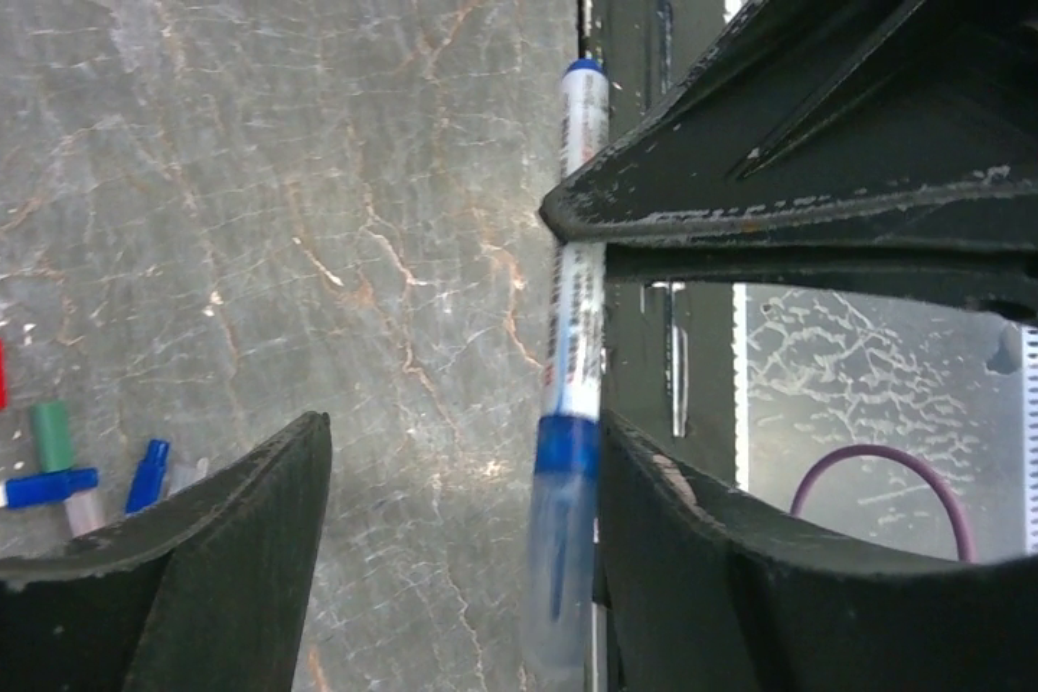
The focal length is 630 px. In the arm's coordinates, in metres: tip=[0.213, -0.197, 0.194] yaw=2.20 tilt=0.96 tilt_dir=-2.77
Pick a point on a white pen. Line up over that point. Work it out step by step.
White pen: pixel (578, 310)
Where the gripper would land: (458, 425)
Offset right in the image ≈ 0.013 m
Offset up in the image ≈ 0.025 m
Image right, in the arm's axes = (cos(yaw), sin(yaw)) = (cos(2.20), sin(2.20)) = (-0.589, 0.808)
Image up, in the arm's axes = (-sin(yaw), cos(yaw)) = (-0.808, -0.589)
Move = offset right · image right + offset up · image up = 0.013 · (-0.589, 0.808) + 0.025 · (-0.808, -0.589) = (-0.028, -0.004) m
New position = tip + move = (0.213, -0.197) + (-0.028, -0.004) = (0.185, -0.201) m
Distance to move = √((-0.028)² + (-0.004)²) = 0.028 m
Already lined up (within 0.02 m)? 0.028 ≥ 0.02, so no
